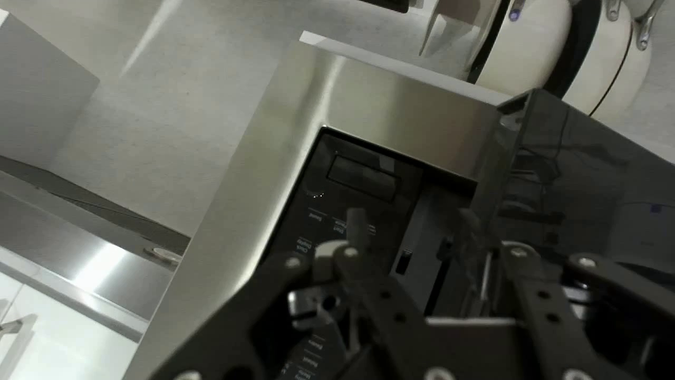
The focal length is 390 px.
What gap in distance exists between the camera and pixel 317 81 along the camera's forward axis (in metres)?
0.38

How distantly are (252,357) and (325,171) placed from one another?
28.1 cm

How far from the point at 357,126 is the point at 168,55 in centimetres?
95.1

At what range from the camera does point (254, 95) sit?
1047mm

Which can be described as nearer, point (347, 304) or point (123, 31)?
point (347, 304)

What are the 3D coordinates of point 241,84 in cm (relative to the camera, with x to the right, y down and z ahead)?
(-26.9, -29.0, 105.8)

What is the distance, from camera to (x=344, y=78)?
0.38m

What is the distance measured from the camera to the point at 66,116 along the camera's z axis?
3.440ft

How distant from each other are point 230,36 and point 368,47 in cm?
39.5

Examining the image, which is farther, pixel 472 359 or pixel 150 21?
pixel 150 21

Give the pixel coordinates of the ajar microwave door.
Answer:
(590, 195)

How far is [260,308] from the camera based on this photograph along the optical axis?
0.10 m

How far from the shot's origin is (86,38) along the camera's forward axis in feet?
3.77

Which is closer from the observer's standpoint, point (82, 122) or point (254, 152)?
point (254, 152)

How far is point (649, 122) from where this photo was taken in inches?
36.67

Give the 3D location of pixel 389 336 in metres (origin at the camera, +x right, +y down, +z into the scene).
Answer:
(0.010, 0.031, 0.081)

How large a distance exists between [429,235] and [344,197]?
0.291ft

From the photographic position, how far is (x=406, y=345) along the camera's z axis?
77 millimetres
